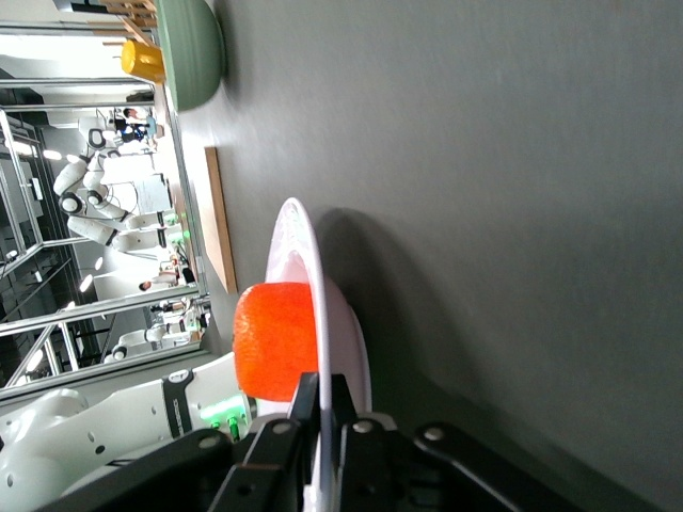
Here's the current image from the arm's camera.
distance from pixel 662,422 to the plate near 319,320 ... 9.8 centimetres
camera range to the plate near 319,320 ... 14.8 centimetres
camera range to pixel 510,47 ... 10.3 centimetres
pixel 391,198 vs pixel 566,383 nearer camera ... pixel 566,383
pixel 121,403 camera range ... 70.5 centimetres
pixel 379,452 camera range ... 10.5 centimetres
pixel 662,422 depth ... 8.5 centimetres
